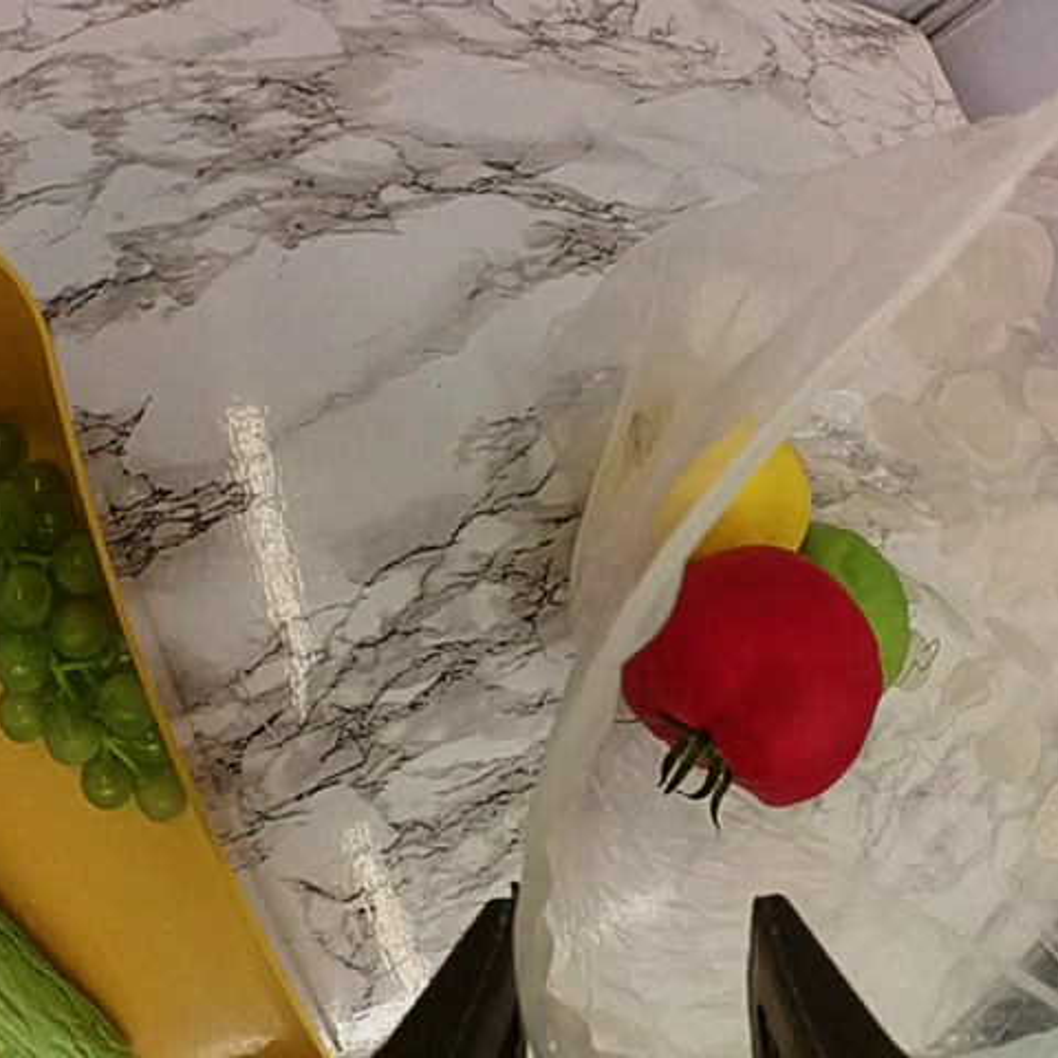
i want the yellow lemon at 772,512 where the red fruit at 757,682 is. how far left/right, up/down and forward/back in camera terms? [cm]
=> left by 1.3 centimetres, down by 4.5 centimetres, back by 5.1 centimetres
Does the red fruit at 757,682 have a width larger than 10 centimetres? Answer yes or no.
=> no
